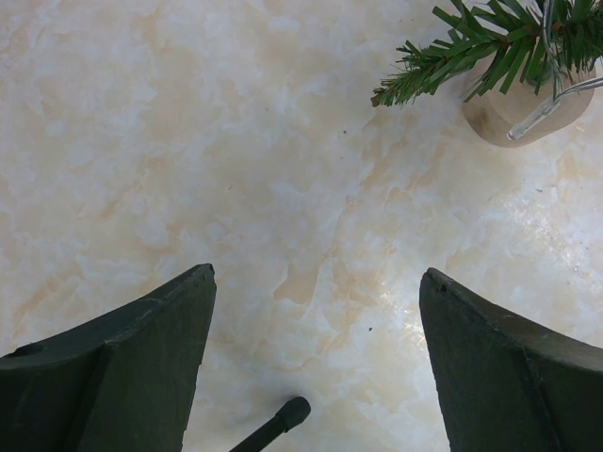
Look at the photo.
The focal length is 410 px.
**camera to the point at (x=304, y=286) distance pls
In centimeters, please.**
roughly 32.7 centimeters

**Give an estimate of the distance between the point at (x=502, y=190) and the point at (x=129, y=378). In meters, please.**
roughly 0.307 meters

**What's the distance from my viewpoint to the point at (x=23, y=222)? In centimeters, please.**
roughly 34.9 centimeters

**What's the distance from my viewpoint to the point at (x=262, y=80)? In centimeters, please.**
roughly 33.4 centimeters

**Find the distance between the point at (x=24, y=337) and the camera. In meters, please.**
roughly 0.346 meters

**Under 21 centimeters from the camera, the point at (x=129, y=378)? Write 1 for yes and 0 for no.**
1

